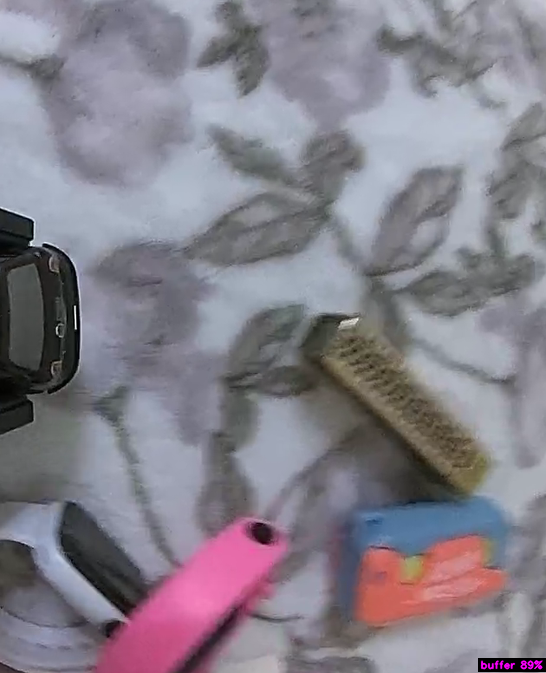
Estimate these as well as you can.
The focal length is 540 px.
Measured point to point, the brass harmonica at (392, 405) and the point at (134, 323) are 3.1in apart.
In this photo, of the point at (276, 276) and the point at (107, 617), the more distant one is the point at (276, 276).
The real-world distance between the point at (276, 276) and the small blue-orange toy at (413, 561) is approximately 4.1in.
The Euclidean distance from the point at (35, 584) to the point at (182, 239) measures 4.4in.
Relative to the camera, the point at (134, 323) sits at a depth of 5.7in.
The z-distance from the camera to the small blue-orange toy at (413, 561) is 6.4in.
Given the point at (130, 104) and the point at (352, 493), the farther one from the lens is the point at (352, 493).
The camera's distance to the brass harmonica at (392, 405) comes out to 6.2in.
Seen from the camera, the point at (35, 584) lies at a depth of 5.3in.
